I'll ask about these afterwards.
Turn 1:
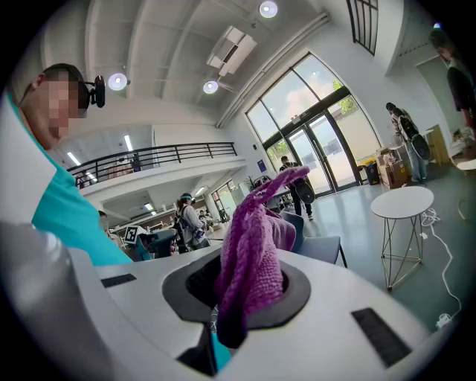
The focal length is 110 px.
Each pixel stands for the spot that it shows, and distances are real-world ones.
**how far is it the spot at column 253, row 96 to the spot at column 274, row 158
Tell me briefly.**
About 2.65 m.

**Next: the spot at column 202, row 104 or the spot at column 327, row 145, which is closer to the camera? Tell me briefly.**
That would be the spot at column 327, row 145.

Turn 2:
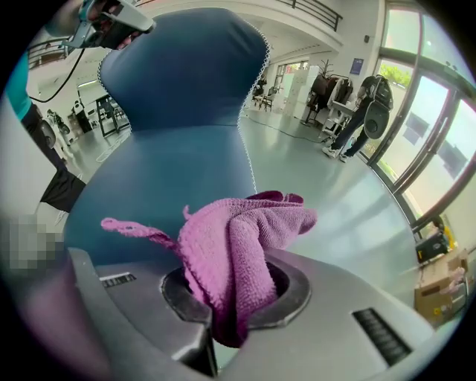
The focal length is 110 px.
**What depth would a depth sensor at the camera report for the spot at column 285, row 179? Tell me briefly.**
Roughly 0.90 m.

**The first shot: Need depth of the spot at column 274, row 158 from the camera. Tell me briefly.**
About 4.33 m from the camera.

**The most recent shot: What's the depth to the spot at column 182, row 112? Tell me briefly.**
About 0.27 m.

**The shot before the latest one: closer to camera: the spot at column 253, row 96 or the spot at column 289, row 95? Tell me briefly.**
I'd say the spot at column 289, row 95.

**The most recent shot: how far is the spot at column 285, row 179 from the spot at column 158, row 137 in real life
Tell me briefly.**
~0.89 m

